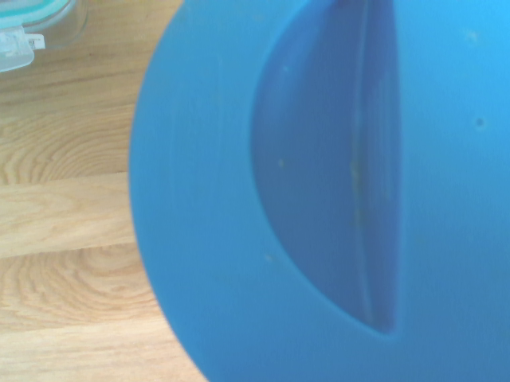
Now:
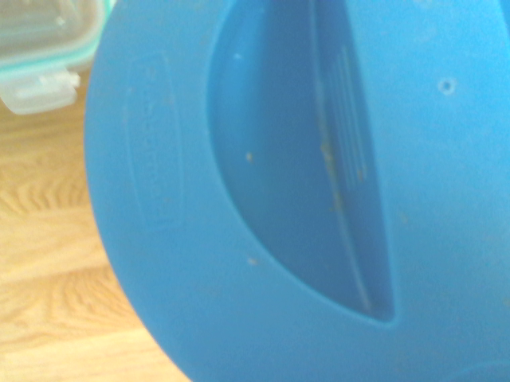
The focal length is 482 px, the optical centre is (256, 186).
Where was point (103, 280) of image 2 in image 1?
[59, 267]
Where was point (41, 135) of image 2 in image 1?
[5, 102]
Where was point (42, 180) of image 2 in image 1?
[2, 152]
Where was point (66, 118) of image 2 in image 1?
[33, 85]
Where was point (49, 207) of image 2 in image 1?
[7, 182]
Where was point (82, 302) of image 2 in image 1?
[35, 290]
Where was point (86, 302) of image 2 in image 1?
[39, 290]
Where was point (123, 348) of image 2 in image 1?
[75, 345]
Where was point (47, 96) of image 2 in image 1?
[3, 58]
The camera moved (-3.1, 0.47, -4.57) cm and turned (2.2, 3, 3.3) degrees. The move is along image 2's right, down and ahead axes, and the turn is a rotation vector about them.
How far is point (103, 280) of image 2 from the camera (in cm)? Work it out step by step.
Same point in image 1: (59, 267)
Lens distortion: small
With the camera's turn undone = (59, 267) rotated by (-2.2, -3, -3.3) degrees = (33, 301)
Shift in x = 33 − 103 = -70 px
Pixels from centre = 33 − 256 = -223 px
Depth = (focal length × move right − pixels from centre × move ahead) / shift = (482 × (-3.1) − (-223) × (-4.57)) / (-70) = (-1494.2 − 1019.11) / (-70) = -2513.31 / (-70) = 35.9 cm
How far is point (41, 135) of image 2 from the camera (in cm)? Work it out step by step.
Same point in image 1: (5, 102)
Lens distortion: small
With the camera's turn undone = (5, 102) rotated by (-2.2, -3, -3.3) degrees = (-31, 134)
Shift in x = -31 − 41 = -72 px
Pixels from centre = -31 − 256 = -287 px
Depth = (focal length × move right − pixels from centre × move ahead) / shift = (482 × (-3.1) − (-287) × (-4.57)) / (-72) = (-1494.2 − 1311.59) / (-72) = -2805.79 / (-72) = 39.0 cm
